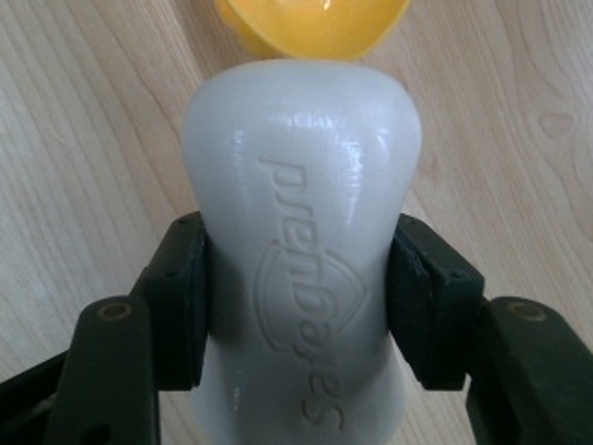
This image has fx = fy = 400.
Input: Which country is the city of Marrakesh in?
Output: Morocco
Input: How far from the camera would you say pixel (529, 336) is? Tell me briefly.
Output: 2.6 inches from the camera.
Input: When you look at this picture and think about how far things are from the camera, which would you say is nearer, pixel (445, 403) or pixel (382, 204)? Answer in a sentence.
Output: It looks like pixel (382, 204) is nearer.
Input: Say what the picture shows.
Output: It shows a white, waisted object with embossed lettering held between two dark gripper jaws over a pale wood-grain surface, with a yellow item at the top.
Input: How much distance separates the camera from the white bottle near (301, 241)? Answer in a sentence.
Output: The white bottle near (301, 241) sits about 3.0 inches away.
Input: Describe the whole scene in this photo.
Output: A robot gripper with two dark jaws is holding a smooth white object with raised lettering on it, narrower in the middle than at the top. Behind it is a light wood-grain surface. Part of a shiny yellow, rounded object shows at the top edge.
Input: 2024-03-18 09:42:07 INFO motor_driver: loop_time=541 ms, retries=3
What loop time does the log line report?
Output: The log line reports a loop time of 541 ms.
